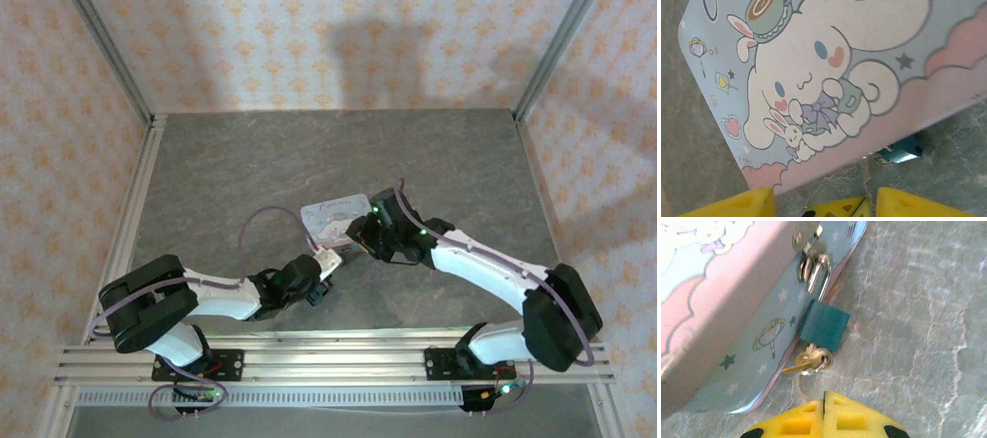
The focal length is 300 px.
### Does the padlock @ [902, 153] lie on the left-hand or right-hand side of the gripper? Reply in plain English.
Looks like right.

### What's the remaining forward stroke to the tin lid @ [830, 54] (centimetres)? Reply in plain English.
The tin lid @ [830, 54] is 4.6 cm ahead.

### Work out how much the end effector should move sideways and vertically to point at the tin lid @ [830, 54]. Measure in centimetres. Reply in plain English.
Go 0.2 cm to the right and 3.3 cm up.

### Teleop check — nudging the hand 20 cm forward, would it still be short of the padlock @ [902, 153]? Return a boolean.
false

